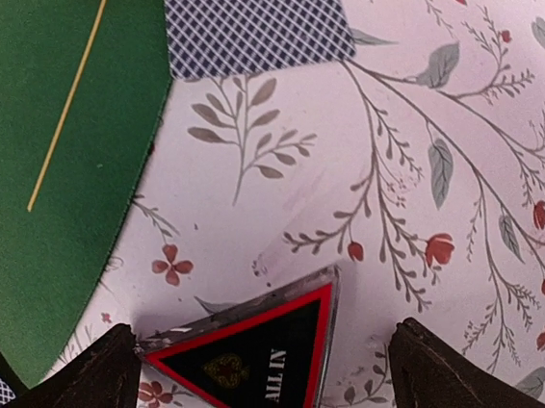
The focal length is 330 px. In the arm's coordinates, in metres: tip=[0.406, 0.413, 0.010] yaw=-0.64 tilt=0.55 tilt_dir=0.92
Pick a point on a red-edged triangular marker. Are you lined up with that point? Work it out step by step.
Red-edged triangular marker: pixel (254, 355)
Where the gripper would land: (265, 343)
Offset right in the image ≈ -0.003 m
Offset up in the image ≈ -0.002 m
Image right, in the arm's axes = (cos(yaw), sin(yaw)) = (cos(-0.64), sin(-0.64)) = (0.802, -0.597)
Image up, in the arm's axes = (-sin(yaw), cos(yaw)) = (0.597, 0.802)
Move = offset right × image right + offset up × image up = -0.003 × (0.802, -0.597) + (-0.002) × (0.597, 0.802) = (-0.004, 0.000) m
Goal = tip + move = (0.406, 0.413) + (-0.004, 0.000) = (0.402, 0.413) m
Distance to move = √((-0.004)² + 0.000²) = 0.004 m
Lined up (within 0.02 m)? 0.004 < 0.02, so yes
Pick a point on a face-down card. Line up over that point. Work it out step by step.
Face-down card: pixel (254, 8)
Where the gripper would land: (265, 343)
Offset right in the image ≈ -0.001 m
Offset up in the image ≈ 0.112 m
Image right, in the arm's axes = (cos(yaw), sin(yaw)) = (cos(-0.64), sin(-0.64)) = (0.802, -0.597)
Image up, in the arm's axes = (-sin(yaw), cos(yaw)) = (0.597, 0.802)
Move = offset right × image right + offset up × image up = -0.001 × (0.802, -0.597) + 0.112 × (0.597, 0.802) = (0.066, 0.090) m
Goal = tip + move = (0.406, 0.413) + (0.066, 0.090) = (0.472, 0.503) m
Distance to move = √(0.066² + 0.090²) = 0.112 m
Lined up before moving (within 0.02 m)? 0.112 ≥ 0.02, so no
